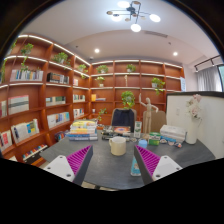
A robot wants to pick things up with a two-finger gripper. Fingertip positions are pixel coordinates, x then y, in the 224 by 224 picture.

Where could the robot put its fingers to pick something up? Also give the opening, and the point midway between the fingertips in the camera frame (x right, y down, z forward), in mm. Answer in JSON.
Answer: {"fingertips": [[110, 144], [126, 144]], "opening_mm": 90, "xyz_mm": [34, 188, 477]}

